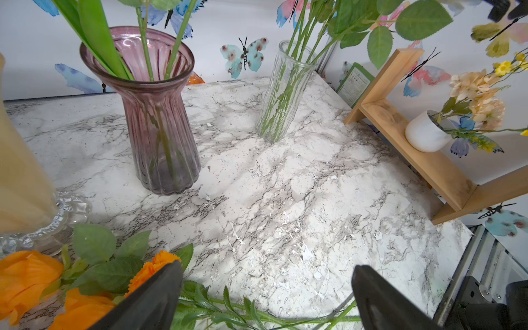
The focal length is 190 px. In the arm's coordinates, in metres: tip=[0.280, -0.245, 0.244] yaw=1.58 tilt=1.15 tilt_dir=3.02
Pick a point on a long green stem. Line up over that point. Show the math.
Long green stem: at (142, 21)
Spot straight below the gripper: (224, 303)
Offset right in the image ≈ -0.135 m
Offset up in the image ≈ 0.212 m
Image right, in the arm's axes = (cos(yaw), sin(yaw)) = (cos(1.58), sin(1.58)) = (-0.009, 1.000)
Image up, in the arm's axes = (-sin(yaw), cos(yaw)) = (-1.000, -0.009)
Move = offset right · image right + offset up · image up = -0.135 · (-0.009, 1.000) + 0.212 · (-1.000, -0.009) = (-0.211, -0.137) m
Target = tip + move = (0.280, -0.245) + (-0.211, -0.137) = (0.069, -0.382) m
Distance to move = √((-0.211)² + (-0.137)²) = 0.252 m
Already lined up (within 0.02 m)? 0.252 ≥ 0.02, so no
